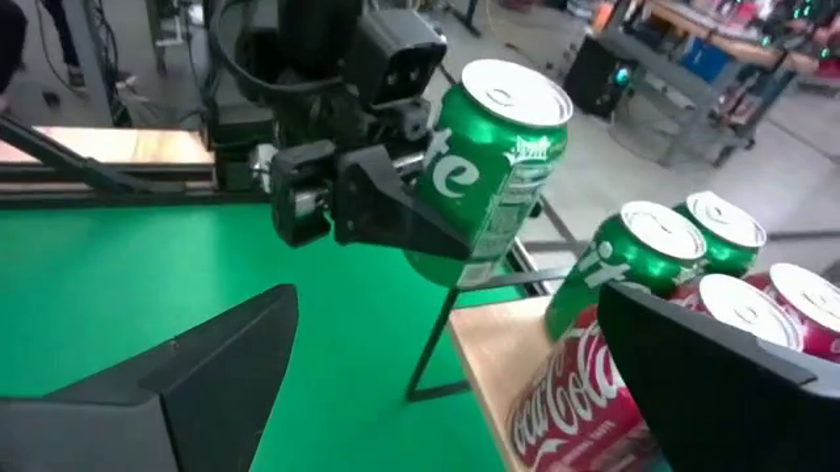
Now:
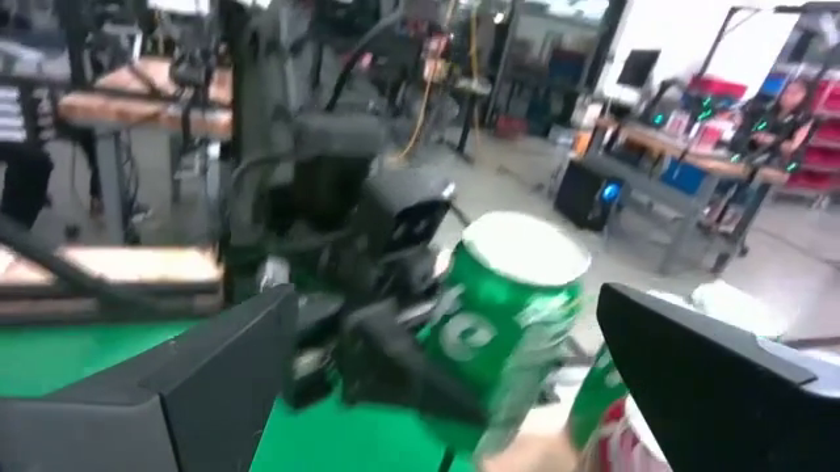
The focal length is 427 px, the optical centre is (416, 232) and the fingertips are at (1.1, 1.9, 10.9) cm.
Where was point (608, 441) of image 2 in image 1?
[579, 343]
